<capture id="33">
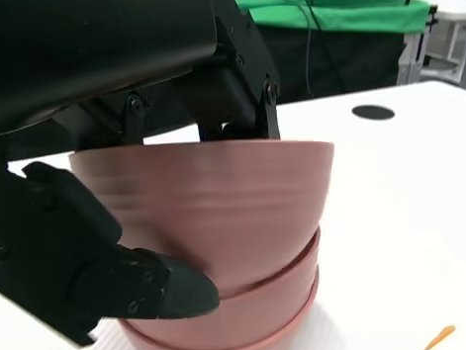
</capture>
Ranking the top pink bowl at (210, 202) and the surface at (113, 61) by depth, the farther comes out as the top pink bowl at (210, 202).
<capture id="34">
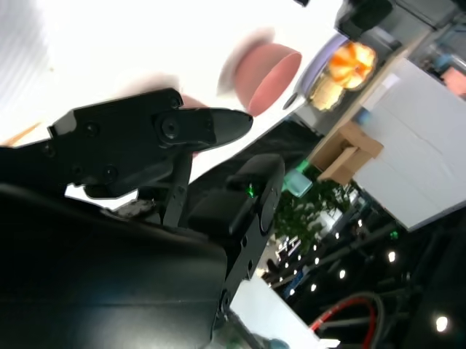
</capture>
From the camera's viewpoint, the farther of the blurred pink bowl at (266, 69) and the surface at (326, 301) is the surface at (326, 301).
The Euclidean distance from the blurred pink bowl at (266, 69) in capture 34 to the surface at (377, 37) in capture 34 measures 143.1 centimeters.
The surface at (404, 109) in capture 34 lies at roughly 184.8 centimeters from the camera.
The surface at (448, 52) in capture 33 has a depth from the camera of 306.3 centimeters.
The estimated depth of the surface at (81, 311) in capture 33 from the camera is 9.0 centimeters.
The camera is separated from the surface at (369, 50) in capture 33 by 89.8 centimeters.
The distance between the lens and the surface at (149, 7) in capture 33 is 7.3 centimeters.
